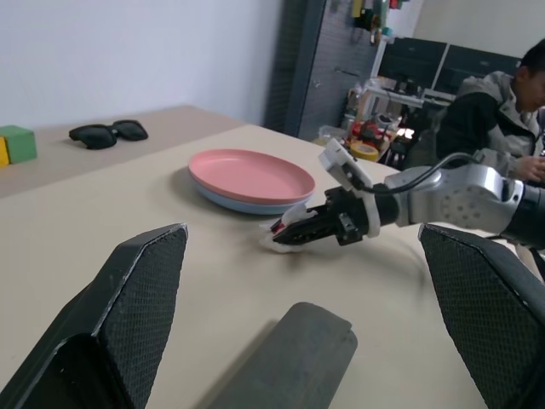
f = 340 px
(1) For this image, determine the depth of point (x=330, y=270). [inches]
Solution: 14.9 inches
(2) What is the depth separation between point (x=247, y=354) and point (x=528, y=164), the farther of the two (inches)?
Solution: 27.5 inches
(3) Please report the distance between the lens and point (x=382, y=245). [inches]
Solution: 17.5 inches
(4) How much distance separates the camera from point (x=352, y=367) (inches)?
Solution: 10.5 inches
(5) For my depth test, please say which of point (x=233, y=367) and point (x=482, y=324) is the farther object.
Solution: point (x=233, y=367)
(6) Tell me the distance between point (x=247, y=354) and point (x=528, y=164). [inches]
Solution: 41.4 inches
